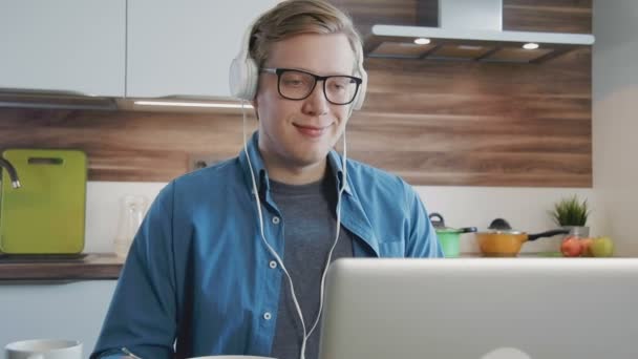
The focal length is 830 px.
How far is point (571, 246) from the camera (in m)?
3.32
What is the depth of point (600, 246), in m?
3.31
